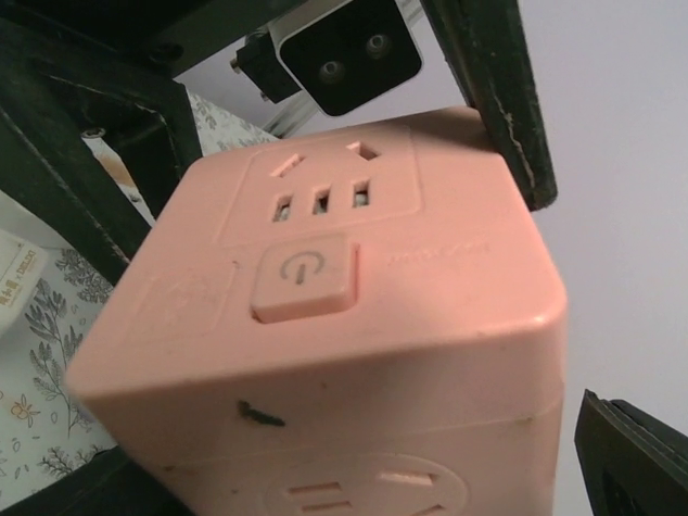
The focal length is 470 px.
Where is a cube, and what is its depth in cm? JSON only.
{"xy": [347, 327], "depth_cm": 5.2}
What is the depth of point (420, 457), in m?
0.061
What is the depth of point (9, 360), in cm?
26.7
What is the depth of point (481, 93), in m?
0.071
